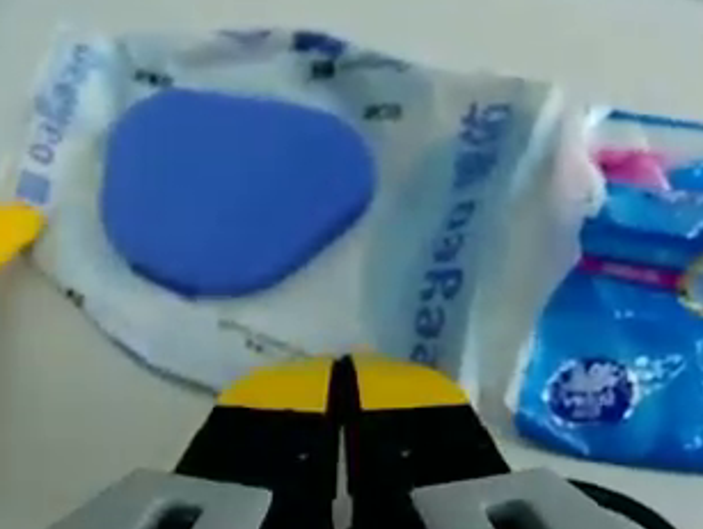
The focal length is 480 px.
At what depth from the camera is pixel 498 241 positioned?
109mm

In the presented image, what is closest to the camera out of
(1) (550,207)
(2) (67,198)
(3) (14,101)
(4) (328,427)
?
(4) (328,427)

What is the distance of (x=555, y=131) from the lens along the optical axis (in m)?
0.117

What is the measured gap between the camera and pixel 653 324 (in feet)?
0.347

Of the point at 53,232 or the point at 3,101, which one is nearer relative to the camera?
the point at 53,232

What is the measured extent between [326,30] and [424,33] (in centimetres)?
4.4

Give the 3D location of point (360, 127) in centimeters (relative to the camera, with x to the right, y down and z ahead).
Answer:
(0.3, -4.4, 15.3)

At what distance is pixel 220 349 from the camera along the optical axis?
13.7cm

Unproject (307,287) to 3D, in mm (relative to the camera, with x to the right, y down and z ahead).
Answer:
(-12, 7, 138)

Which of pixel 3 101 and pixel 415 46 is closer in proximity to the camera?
pixel 415 46

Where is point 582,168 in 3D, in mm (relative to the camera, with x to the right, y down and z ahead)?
(54, -20, 103)

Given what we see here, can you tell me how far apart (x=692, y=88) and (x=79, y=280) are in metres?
0.237

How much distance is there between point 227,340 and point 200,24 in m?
0.166

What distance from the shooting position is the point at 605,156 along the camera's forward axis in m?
0.134

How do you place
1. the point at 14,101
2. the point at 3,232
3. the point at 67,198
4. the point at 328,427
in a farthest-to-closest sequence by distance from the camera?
the point at 14,101 → the point at 67,198 → the point at 3,232 → the point at 328,427

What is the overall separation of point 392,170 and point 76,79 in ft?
0.485

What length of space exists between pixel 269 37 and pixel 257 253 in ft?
0.315

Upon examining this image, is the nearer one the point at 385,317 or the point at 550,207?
the point at 550,207

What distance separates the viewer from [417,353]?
4.52 inches

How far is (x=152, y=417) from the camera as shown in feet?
0.448

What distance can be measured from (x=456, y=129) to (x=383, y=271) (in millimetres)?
48

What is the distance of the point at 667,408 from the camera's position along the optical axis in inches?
3.86

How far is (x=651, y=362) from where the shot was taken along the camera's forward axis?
0.338 ft
